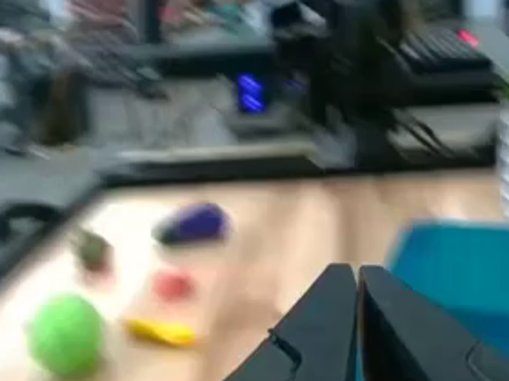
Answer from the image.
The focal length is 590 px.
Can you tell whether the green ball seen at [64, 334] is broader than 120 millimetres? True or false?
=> false
